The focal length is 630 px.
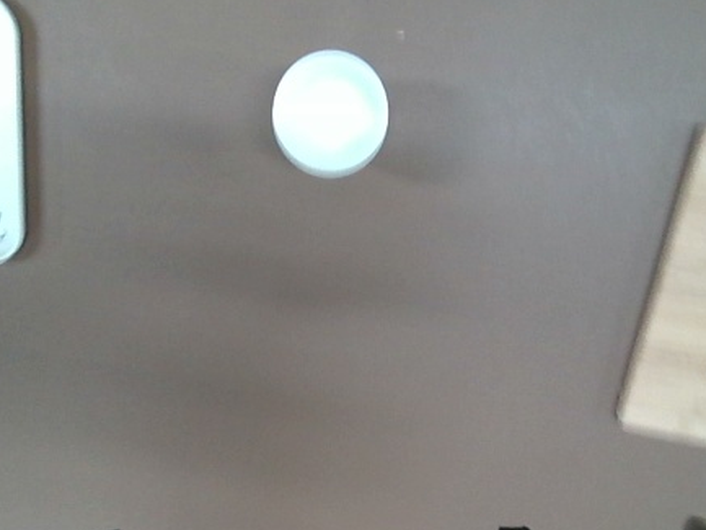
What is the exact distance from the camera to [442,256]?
1.664ft

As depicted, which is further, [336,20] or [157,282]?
[157,282]

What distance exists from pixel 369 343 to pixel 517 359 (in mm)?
123

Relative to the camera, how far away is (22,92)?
52.7 centimetres

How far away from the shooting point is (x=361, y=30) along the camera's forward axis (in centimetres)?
48.5

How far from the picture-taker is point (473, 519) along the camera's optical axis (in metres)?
0.545

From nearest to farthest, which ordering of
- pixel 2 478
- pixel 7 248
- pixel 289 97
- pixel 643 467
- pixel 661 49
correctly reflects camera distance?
pixel 289 97
pixel 661 49
pixel 643 467
pixel 7 248
pixel 2 478

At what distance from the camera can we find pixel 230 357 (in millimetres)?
547

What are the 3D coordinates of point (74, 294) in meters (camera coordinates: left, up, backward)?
(0.246, -0.026, -0.555)

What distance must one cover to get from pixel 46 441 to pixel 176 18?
39.9 centimetres

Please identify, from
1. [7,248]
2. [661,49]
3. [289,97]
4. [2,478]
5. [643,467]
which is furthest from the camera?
[2,478]

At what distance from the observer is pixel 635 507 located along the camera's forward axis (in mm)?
524

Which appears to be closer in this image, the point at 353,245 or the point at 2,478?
the point at 353,245

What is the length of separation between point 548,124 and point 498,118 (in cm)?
3.8

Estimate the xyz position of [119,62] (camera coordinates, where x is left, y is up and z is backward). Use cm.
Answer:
(18.6, 16.1, -51.3)

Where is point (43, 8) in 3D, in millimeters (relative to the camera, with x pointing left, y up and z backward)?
(247, 203, -513)

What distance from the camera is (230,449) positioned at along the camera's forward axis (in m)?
0.563

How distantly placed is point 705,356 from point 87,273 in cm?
51.4

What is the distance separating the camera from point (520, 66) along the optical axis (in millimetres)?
474

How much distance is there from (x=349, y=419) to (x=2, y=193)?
1.173 feet

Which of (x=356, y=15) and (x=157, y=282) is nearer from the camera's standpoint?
(x=356, y=15)

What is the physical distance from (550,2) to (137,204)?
0.357 metres

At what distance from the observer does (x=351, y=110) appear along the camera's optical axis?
41.6cm
